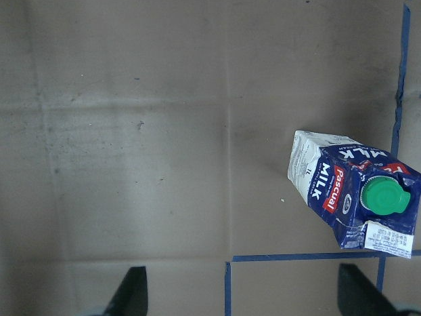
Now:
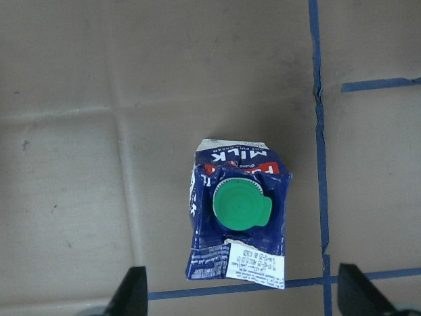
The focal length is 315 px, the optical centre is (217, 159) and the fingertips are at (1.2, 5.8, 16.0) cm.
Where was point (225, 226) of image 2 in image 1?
[371, 211]
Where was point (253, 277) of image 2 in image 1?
[387, 249]
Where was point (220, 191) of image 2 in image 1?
[373, 185]
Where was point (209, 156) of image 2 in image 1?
[336, 152]
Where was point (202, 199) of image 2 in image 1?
[359, 190]
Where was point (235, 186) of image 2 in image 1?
[384, 183]
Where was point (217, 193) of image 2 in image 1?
[370, 187]
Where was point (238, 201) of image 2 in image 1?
[385, 194]
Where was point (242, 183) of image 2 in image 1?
[389, 180]
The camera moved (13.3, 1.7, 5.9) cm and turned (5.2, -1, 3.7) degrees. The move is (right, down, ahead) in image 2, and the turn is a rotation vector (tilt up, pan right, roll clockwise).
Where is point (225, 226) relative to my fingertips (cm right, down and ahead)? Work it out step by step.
Match in image 1: (371, 211)
Lens distortion: small
Without the rotation = (371, 211) rotated by (-5.2, 1, -3.7) degrees = (385, 231)
Parallax in x = 385 - 225 = 160 px
Pixels from centre = 385 - 217 = 168 px
Depth = (focal length * move right - pixels from centre * move ahead) / parallax = (315 * 13.3 - 168 * 5.9) / 160 = (4189.5 - 991.2) / 160 = 3198.3 / 160 = 20.0 cm
Right of the camera = (x - centre x) * depth / focal length = (225 - 217) * 20.0 / 315 = 0.5 cm
Down from the camera = (y - centre y) * depth / focal length = (226 - 159) * 20.0 / 315 = 4.3 cm
Offset = (right, down, depth) - fingertips = (0.5, 4.3, 20.0) - (1.2, 5.8, 16.0) = (-0.7, -1.5, 4.0) cm
Between the fingers? no
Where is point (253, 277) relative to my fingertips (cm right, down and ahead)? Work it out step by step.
Match in image 1: (387, 249)
Lens distortion: small
Without the rotation = (387, 249) rotated by (-5.2, 1, -3.7) degrees = (406, 270)
Parallax in x = 406 - 253 = 153 px
Pixels from centre = 406 - 217 = 189 px
Depth = (focal length * move right - pixels from centre * move ahead) / parallax = (315 * 13.3 - 189 * 5.9) / 153 = (4189.5 - 1115.1) / 153 = 3074.4 / 153 = 20.1 cm
Right of the camera = (x - centre x) * depth / focal length = (253 - 217) * 20.1 / 315 = 2.3 cm
Down from the camera = (y - centre y) * depth / focal length = (277 - 159) * 20.1 / 315 = 7.5 cm
Offset = (right, down, depth) - fingertips = (2.3, 7.5, 20.1) - (1.2, 5.8, 16.0) = (1.1, 1.7, 4.1) cm
Between the fingers? no
